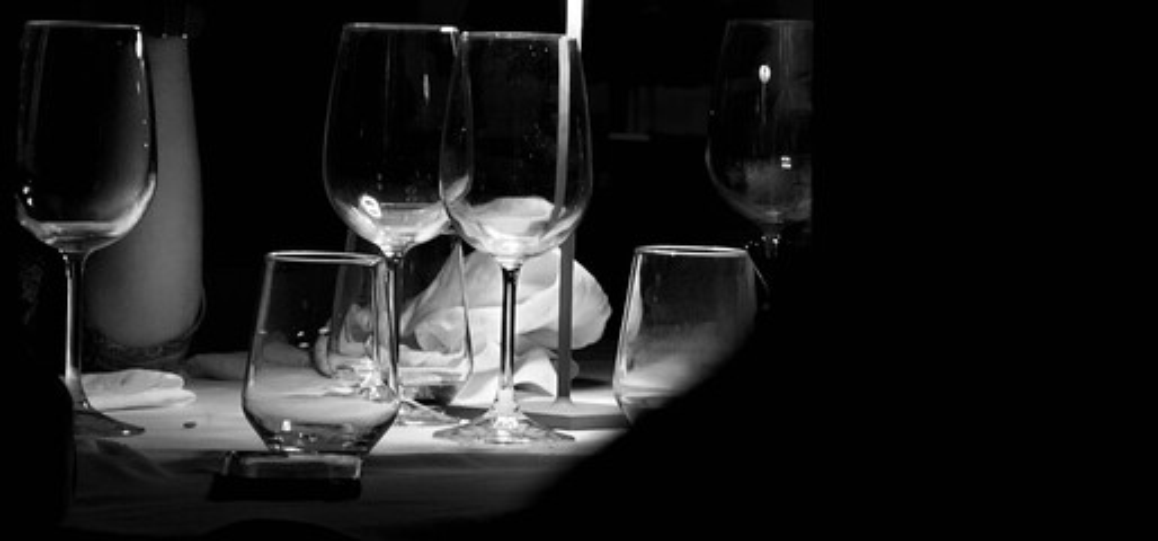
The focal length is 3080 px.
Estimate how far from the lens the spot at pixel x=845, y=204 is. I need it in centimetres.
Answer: 146.7 centimetres
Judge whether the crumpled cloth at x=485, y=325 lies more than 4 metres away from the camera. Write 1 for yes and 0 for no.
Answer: 0
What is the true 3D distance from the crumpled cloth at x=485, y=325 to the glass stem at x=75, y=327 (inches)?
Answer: 11.4 inches
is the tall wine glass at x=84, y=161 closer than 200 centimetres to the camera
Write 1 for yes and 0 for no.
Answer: 1
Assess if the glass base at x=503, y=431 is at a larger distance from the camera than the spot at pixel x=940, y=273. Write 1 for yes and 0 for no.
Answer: 1
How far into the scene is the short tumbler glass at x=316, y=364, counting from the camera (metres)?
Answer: 1.523 metres
